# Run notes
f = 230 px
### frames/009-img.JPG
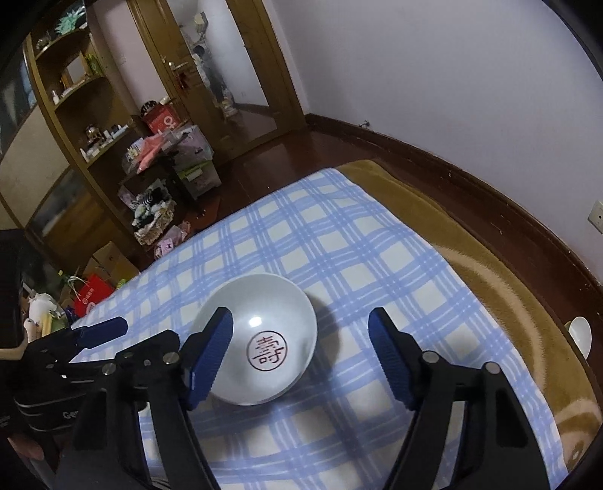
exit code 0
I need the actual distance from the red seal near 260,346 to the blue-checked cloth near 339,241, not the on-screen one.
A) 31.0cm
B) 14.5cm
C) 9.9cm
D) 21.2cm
B

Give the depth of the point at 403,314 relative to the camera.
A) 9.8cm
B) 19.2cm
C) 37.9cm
B

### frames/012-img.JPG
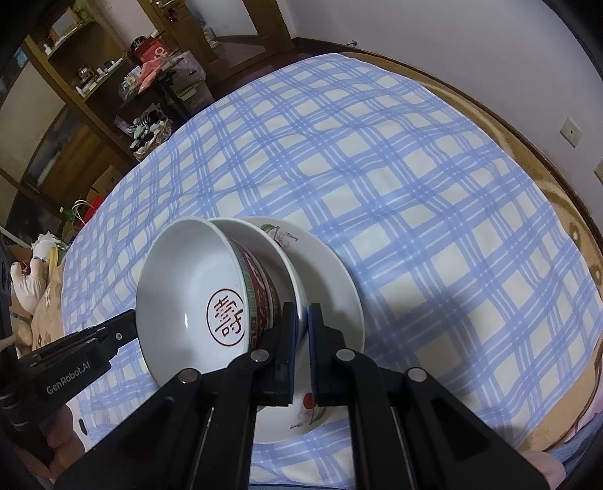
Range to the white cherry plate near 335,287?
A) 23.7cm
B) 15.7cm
B

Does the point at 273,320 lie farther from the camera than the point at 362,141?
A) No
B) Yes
A

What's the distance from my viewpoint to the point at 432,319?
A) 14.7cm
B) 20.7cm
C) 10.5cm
A

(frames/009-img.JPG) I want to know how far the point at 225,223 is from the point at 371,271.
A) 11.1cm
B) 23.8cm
B

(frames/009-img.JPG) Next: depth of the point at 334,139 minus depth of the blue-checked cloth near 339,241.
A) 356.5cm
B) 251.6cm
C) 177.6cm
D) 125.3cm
D

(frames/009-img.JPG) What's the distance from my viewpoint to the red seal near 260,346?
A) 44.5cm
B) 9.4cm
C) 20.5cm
C

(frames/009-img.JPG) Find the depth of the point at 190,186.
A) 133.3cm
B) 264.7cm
A

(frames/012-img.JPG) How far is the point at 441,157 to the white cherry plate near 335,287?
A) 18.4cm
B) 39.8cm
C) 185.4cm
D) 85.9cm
A

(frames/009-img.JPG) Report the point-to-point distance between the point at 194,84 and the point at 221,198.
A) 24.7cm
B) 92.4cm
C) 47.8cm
B

